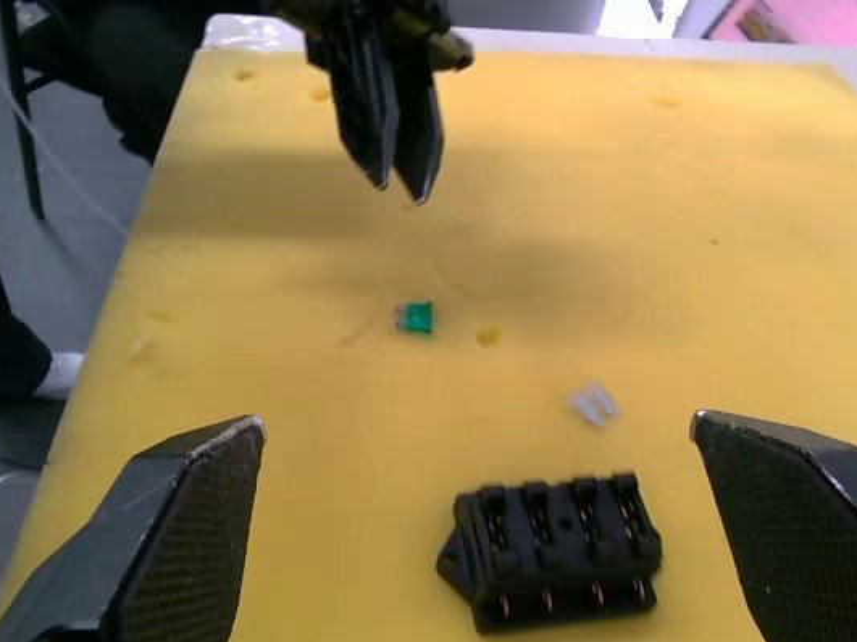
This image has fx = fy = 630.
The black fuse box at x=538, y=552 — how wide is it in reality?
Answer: 4.7cm
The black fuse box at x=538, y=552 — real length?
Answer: 7.8cm
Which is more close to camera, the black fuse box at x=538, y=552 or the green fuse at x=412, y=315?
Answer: the black fuse box
